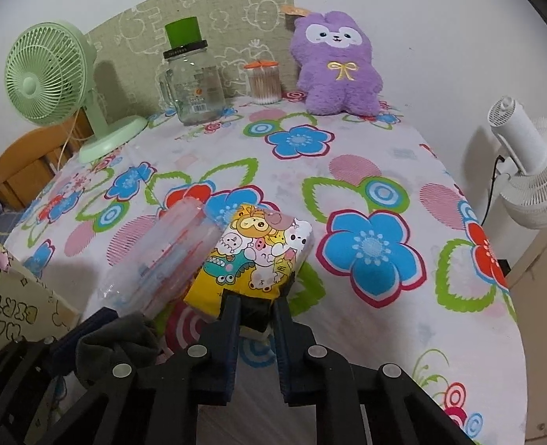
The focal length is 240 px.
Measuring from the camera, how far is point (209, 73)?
1.072 feet

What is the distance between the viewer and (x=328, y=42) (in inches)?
11.46

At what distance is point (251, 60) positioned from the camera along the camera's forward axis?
0.407 meters

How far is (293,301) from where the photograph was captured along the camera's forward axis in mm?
141

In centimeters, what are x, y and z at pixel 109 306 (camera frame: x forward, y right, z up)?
(12.6, -10.7, -5.3)

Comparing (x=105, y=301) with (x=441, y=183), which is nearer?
(x=105, y=301)

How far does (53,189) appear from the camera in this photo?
0.326 m

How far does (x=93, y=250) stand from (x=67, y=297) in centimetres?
5.6

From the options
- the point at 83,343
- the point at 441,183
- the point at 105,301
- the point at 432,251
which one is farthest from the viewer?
the point at 441,183

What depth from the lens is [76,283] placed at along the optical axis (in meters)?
0.164

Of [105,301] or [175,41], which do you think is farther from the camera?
[175,41]

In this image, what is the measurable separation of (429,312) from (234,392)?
12.6 centimetres

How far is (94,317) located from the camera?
0.102 meters

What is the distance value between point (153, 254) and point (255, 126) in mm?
245

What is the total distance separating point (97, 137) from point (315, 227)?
0.486m

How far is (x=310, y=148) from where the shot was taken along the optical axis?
0.267 meters

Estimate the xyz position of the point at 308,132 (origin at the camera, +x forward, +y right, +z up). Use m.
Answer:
(0.298, 0.047, 0.117)
